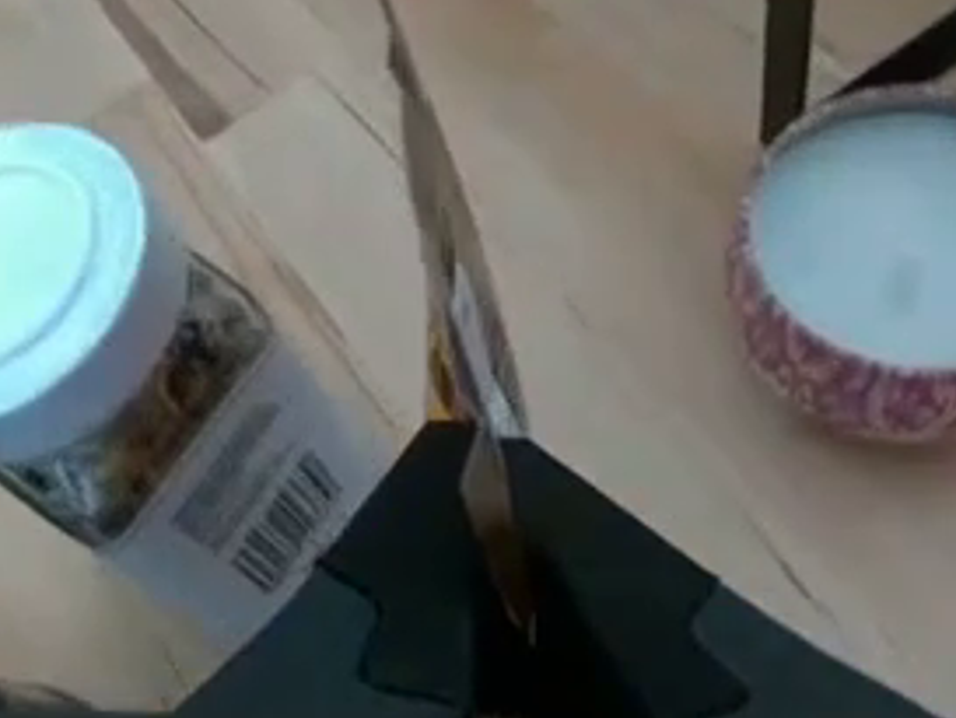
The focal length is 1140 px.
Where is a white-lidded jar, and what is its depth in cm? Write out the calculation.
Position in the image: (47, 341)
Edges: (22, 495), (185, 250)
Apparent size = sqrt((185 - 22)^2 + (495 - 250)^2) = 294 px
Real size: about 3.7 cm
Distance from the camera = focal length * real size / apparent size = 1140 * 3.7 / 294 = 14.3 cm
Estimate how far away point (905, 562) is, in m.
0.197
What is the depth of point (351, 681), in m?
0.061
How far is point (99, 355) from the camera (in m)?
0.132
